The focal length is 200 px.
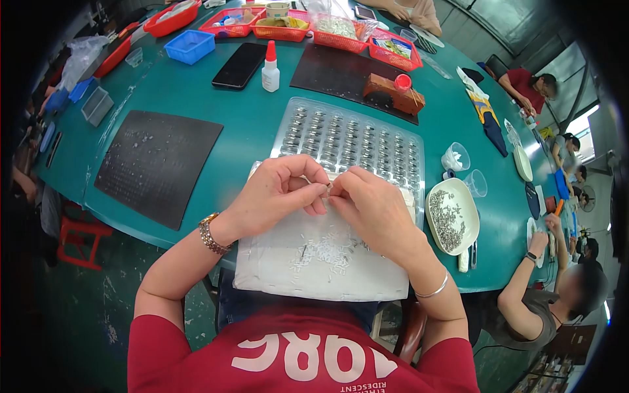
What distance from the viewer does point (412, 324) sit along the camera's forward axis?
354 millimetres

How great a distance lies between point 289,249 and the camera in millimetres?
261

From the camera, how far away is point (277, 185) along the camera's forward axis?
21.9 cm

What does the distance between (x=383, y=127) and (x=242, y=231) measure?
30.1 cm

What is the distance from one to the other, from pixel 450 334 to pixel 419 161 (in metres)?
0.319

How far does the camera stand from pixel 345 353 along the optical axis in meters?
0.218

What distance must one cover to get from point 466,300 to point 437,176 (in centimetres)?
54.1

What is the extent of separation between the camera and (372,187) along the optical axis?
0.696 ft

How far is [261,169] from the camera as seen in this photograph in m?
0.208

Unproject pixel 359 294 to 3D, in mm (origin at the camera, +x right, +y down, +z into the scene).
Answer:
(57, 116, 263)

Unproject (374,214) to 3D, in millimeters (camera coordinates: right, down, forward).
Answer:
(61, 4, 214)

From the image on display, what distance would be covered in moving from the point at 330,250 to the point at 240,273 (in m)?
0.126

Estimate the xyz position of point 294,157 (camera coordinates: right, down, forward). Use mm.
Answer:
(-26, -60, 217)

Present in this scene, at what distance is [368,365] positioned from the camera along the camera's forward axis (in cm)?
19.5

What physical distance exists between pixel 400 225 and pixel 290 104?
272mm

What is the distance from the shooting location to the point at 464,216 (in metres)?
0.358

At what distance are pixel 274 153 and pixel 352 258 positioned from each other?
19.3 cm

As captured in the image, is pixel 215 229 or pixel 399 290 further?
pixel 399 290

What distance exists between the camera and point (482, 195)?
1.177 ft
